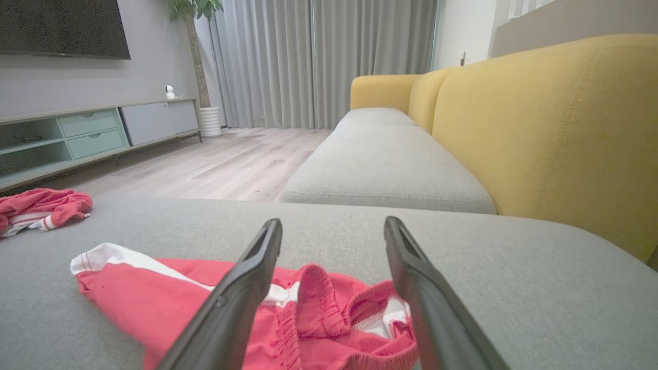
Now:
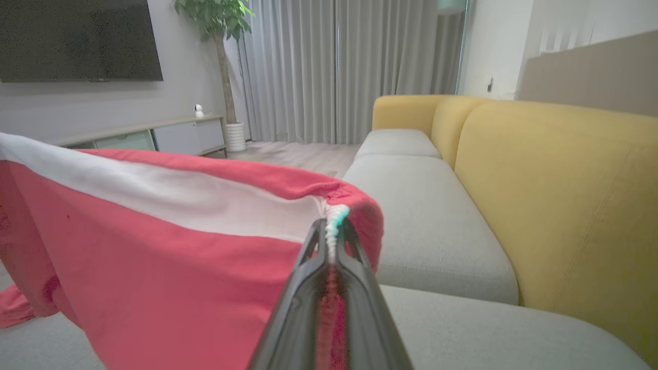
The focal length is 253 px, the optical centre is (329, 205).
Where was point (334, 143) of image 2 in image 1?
[312, 128]
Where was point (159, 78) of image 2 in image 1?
[126, 56]
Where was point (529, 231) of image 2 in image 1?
[505, 157]
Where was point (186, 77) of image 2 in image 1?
[155, 57]
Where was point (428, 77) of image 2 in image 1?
[404, 59]
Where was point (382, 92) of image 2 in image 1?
[359, 75]
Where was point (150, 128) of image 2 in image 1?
[118, 107]
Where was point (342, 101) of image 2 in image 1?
[319, 84]
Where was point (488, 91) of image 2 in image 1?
[461, 65]
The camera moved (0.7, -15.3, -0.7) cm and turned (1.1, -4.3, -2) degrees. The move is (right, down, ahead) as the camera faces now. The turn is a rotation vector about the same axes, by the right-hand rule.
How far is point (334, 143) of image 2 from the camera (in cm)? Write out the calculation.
In image 1: (312, 128)
Lens distortion: small
Corrected for the turn = (312, 128) rotated by (-1.1, 4.3, 2) degrees = (334, 133)
Disparity in y = 133 - 143 = -10 px
Pixels from centre = 133 - 205 = -72 px
Depth = (focal length * move down - pixels from centre * move ahead) / disparity = (253 * (-15.3) - (-72) * (-0.7)) / (-10) = (-3870.9 - 50.4) / (-10) = -3921.3 / (-10) = 392.1 cm
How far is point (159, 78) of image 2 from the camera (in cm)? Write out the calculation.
In image 1: (126, 56)
Lens distortion: too large to triangulate
Estimated depth ≈ 240.0 cm
